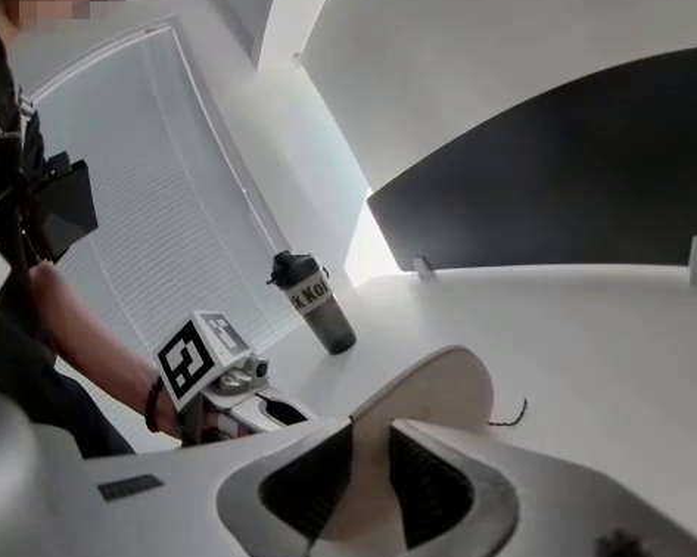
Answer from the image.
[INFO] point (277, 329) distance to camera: 30 in
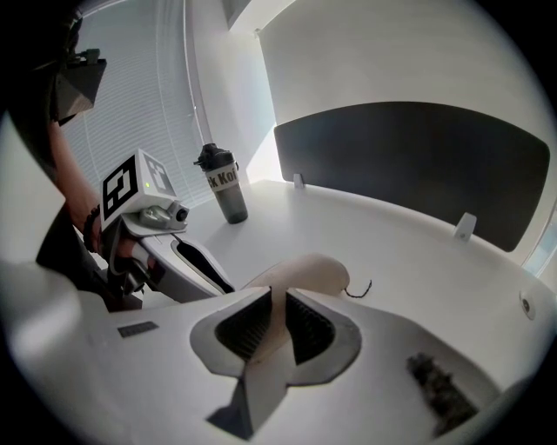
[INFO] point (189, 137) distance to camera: 19 in
